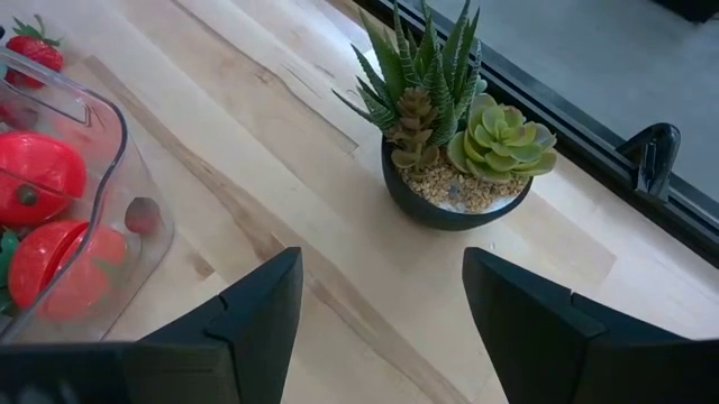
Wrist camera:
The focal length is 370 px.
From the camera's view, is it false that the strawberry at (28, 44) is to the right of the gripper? yes
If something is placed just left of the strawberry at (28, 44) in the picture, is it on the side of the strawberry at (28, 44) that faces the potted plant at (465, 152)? no
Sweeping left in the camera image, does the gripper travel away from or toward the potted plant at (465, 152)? away from
